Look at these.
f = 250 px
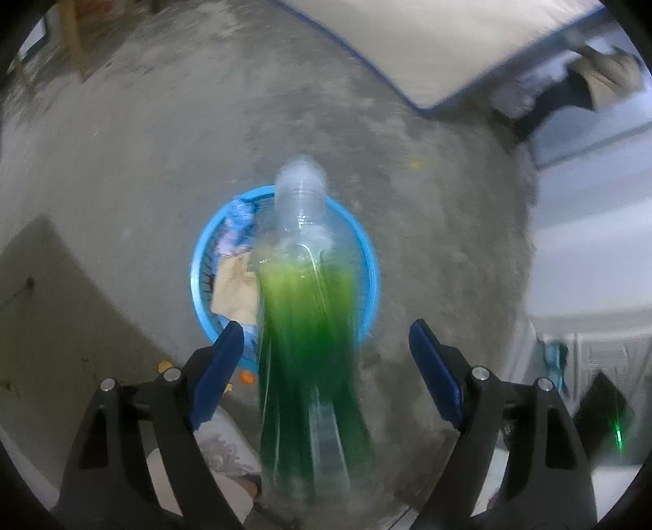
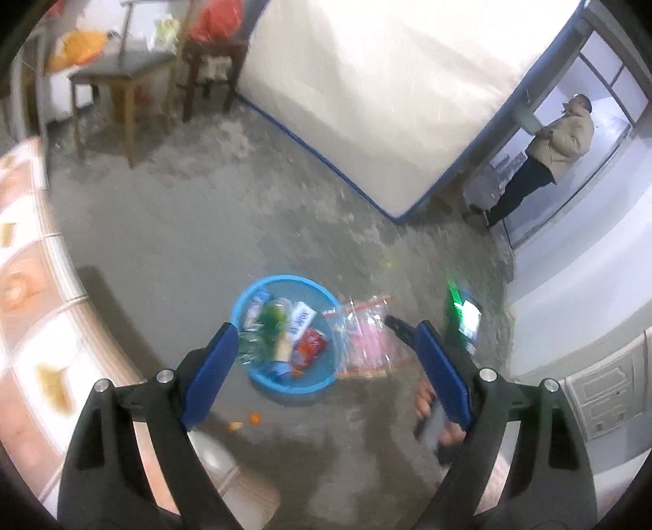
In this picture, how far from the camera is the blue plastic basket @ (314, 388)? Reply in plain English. The camera is 42.8 centimeters from the blue plastic basket @ (314, 388).
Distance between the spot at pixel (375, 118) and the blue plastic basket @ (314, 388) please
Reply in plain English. Around 107.4 centimeters, point to point.
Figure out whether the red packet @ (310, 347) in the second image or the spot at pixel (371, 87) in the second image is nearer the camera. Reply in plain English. The nearer one is the red packet @ (310, 347) in the second image.
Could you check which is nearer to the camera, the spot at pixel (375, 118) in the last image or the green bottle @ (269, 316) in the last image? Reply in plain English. Going with the green bottle @ (269, 316) in the last image.
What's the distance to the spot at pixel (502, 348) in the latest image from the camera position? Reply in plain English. Roughly 109.4 centimeters.
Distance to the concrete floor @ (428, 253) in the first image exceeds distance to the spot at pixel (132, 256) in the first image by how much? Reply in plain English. Just about 30.3 centimeters.
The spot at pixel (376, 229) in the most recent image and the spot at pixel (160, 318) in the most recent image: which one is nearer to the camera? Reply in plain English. The spot at pixel (160, 318) in the most recent image, I think.
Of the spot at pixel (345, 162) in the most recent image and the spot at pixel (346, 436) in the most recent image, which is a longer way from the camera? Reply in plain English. It would be the spot at pixel (345, 162) in the most recent image.
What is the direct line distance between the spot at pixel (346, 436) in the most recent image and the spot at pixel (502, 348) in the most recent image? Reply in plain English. Roughly 106.6 centimeters in a straight line.
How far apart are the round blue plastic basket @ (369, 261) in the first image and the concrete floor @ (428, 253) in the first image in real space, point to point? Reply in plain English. Roughly 42.4 centimeters.
